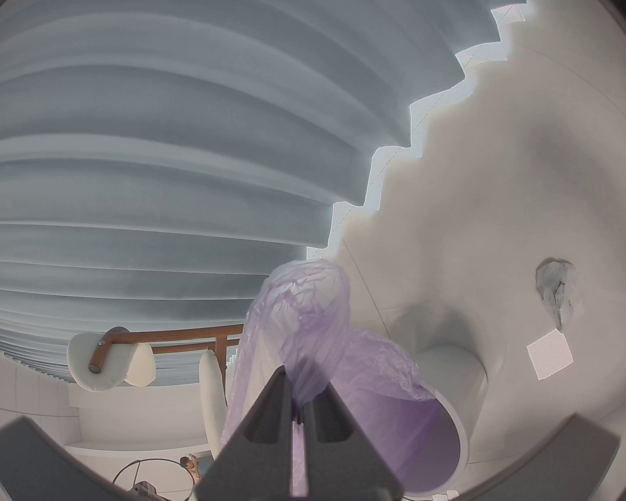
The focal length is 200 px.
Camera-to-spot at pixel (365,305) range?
approx. 576 millimetres
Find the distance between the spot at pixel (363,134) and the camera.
approx. 473 millimetres
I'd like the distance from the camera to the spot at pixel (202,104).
approx. 292 millimetres
